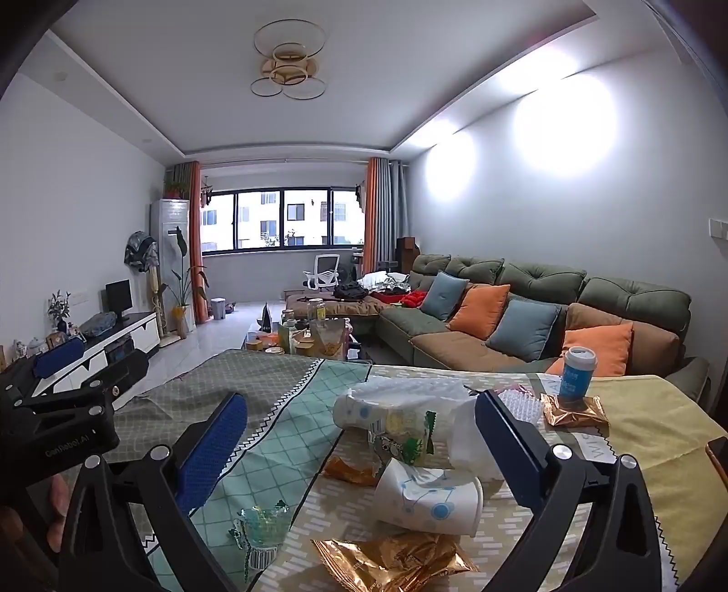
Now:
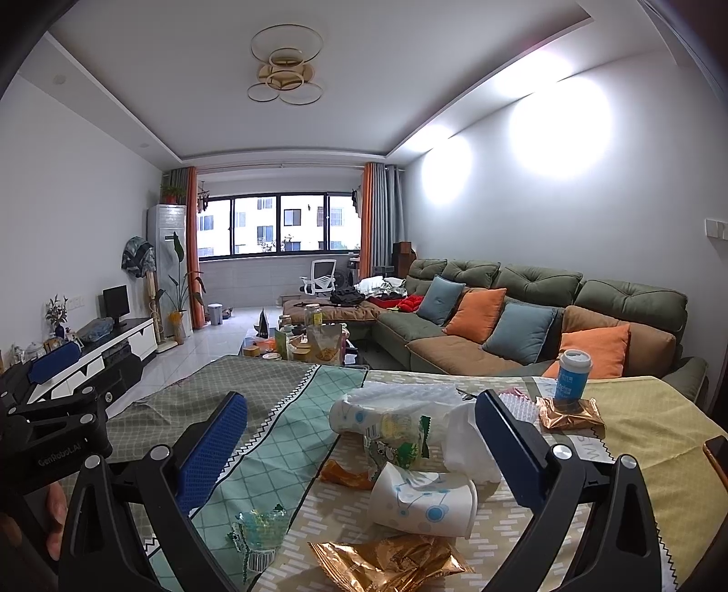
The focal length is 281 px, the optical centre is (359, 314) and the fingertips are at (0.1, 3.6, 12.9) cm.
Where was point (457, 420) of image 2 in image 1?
[464, 416]
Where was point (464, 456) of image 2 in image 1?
[470, 453]
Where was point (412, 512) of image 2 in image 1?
[417, 510]
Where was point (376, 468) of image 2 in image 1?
[381, 464]
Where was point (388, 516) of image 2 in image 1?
[392, 514]
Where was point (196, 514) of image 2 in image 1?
[196, 512]
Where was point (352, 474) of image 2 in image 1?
[356, 470]
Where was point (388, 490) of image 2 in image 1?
[393, 487]
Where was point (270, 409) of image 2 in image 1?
[273, 404]
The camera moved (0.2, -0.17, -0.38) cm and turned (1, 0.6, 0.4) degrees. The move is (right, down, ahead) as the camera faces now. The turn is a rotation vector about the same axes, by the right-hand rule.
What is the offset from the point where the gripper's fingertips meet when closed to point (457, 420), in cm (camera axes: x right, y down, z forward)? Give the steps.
Same point in image 1: (464, 416)
Lens distortion: too large to triangulate
Depth by eye ≈ 20.1 cm
Right of the camera ≈ 7.8 cm
Down from the camera ≈ 8.4 cm
Offset = (right, down, depth) - fingertips = (7.8, 8.4, 20.1) - (0.1, 3.6, 12.9) = (7.7, 4.8, 7.2) cm
Would the fingertips close on that exact spot? no
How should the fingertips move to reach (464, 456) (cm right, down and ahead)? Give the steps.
Same point in image 1: (470, 453)
Lens distortion: too large to triangulate
Depth by eye ≈ 19.0 cm
Right of the camera ≈ 8.3 cm
Down from the camera ≈ 11.3 cm
Offset = (right, down, depth) - fingertips = (8.3, 11.3, 19.0) - (0.1, 3.6, 12.9) = (8.2, 7.7, 6.1) cm
Would the fingertips close on that exact spot? no
